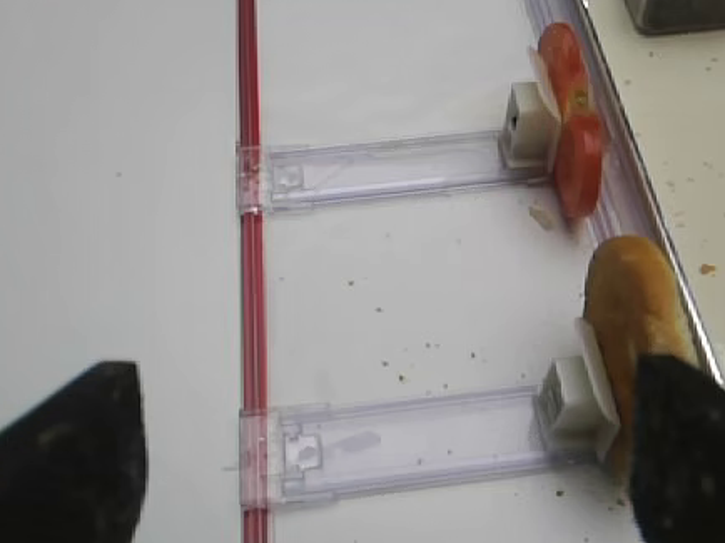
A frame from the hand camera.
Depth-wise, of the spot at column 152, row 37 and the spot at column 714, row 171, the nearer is the spot at column 714, row 171.
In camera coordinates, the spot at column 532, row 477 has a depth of 32.7 centimeters.
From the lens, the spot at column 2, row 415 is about 35.0 centimeters away.
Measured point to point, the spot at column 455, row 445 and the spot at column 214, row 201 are 16.5 centimeters apart.
